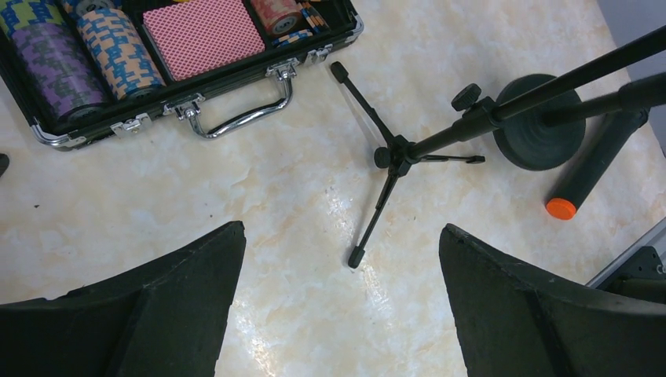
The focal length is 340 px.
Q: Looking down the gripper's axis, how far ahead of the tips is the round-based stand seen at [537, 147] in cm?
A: 19.7 centimeters
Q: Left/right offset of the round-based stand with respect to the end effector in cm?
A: Right 22.2 centimeters
